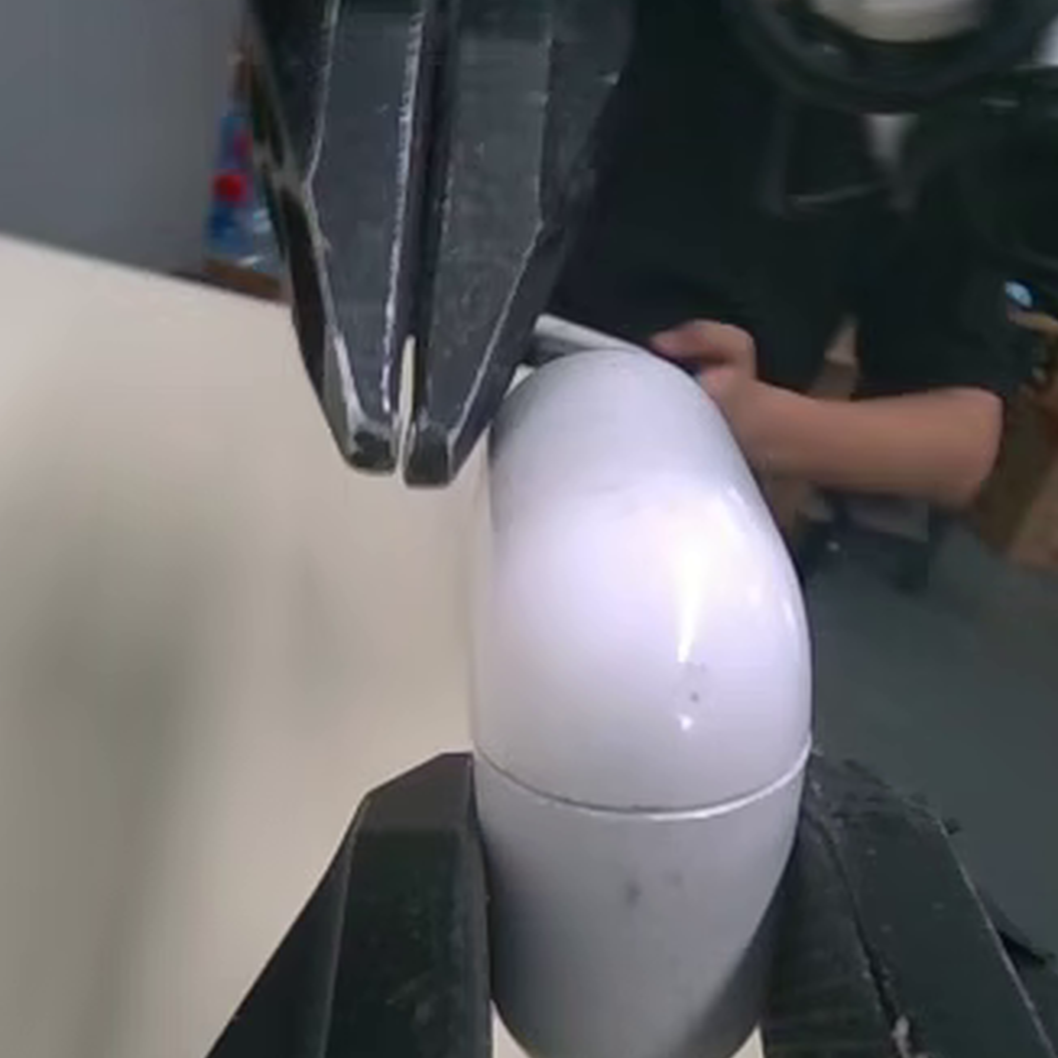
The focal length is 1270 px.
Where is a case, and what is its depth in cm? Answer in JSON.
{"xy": [644, 754], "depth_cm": 6.9}
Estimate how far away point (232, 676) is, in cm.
28.9
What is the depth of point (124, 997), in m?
0.20
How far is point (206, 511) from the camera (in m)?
0.35
